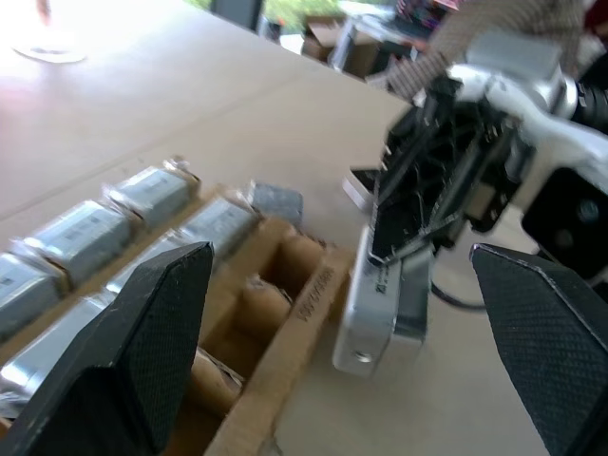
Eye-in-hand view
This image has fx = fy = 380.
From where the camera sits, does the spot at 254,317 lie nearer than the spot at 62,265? No.
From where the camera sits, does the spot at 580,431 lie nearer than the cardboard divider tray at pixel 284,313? Yes.
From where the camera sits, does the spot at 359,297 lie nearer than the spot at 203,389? Yes.
